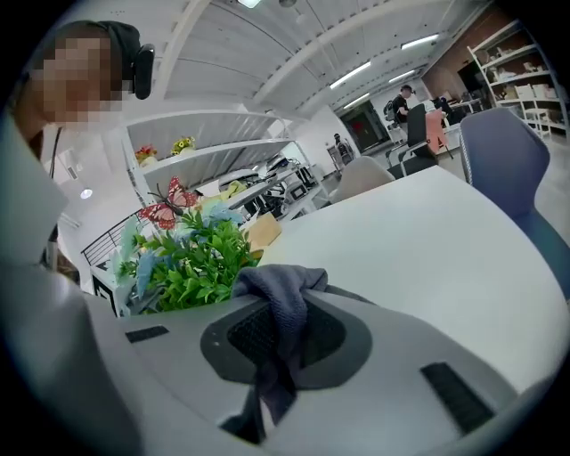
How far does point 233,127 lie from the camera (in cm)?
138.6

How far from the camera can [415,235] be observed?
13.9cm

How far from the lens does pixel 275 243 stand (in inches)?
15.77

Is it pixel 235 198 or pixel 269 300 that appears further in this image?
pixel 235 198

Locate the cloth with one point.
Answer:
(280,303)

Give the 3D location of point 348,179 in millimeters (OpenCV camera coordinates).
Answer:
(440, -325, 943)

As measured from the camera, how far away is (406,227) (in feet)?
0.53

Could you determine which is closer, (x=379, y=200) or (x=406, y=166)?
(x=379, y=200)

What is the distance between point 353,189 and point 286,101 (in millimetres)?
3726

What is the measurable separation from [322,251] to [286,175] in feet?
4.39

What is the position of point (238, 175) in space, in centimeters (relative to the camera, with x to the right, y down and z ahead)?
(-46.7, -42.7, 112.7)

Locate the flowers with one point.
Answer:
(191, 258)

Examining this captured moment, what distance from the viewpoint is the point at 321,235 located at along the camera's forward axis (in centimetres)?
29.4

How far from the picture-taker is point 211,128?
1.14m

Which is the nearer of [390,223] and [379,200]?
[390,223]

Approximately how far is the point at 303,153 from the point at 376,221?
201.0 cm

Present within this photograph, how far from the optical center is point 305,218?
448 millimetres

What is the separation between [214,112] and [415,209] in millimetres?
1540

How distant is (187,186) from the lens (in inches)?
44.81
